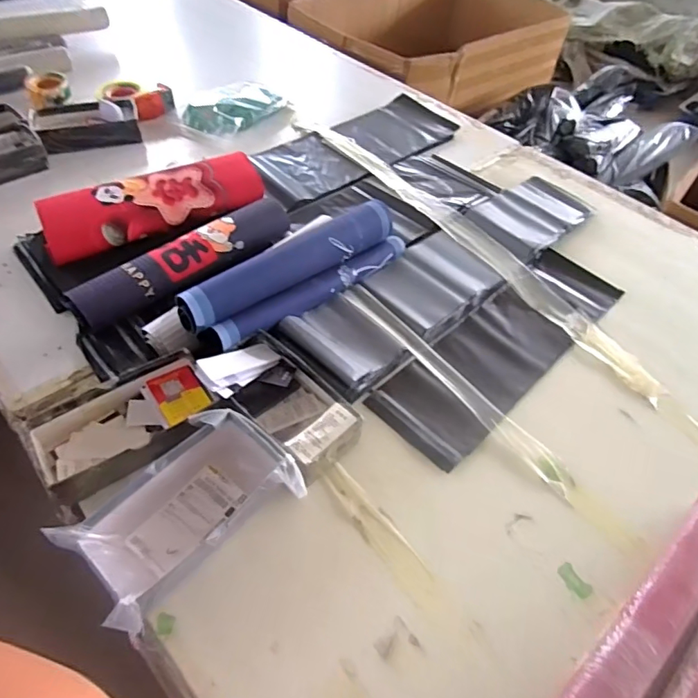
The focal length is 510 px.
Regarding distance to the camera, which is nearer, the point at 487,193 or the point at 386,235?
the point at 386,235

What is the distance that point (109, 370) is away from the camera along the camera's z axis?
0.726 m

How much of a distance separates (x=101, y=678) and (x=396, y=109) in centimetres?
195.1

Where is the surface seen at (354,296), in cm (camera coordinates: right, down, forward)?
(0.9, -8.8, 83.6)

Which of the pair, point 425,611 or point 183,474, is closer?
point 425,611

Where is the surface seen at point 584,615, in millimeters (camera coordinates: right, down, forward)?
(267, 303, 575)

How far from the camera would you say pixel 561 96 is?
5.991 feet

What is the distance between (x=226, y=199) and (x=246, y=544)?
0.625 metres

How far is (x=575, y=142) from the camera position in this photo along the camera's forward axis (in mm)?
1581

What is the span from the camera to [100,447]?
0.666 metres

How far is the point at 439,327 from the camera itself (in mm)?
821

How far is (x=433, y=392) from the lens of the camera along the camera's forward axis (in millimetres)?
748

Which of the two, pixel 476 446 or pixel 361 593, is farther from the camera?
pixel 476 446

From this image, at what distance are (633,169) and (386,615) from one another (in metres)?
1.733

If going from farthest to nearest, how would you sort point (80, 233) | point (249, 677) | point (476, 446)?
point (80, 233) → point (476, 446) → point (249, 677)

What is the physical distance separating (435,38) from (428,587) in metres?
2.355

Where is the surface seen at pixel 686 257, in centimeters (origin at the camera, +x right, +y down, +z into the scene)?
(67.3, -18.3, 100.9)

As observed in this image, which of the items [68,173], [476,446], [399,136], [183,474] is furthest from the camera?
[399,136]

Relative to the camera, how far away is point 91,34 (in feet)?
4.798

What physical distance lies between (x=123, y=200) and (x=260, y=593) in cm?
68.8

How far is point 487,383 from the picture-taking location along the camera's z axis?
77.2 cm

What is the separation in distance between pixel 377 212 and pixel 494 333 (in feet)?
0.935

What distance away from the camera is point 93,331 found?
2.508ft
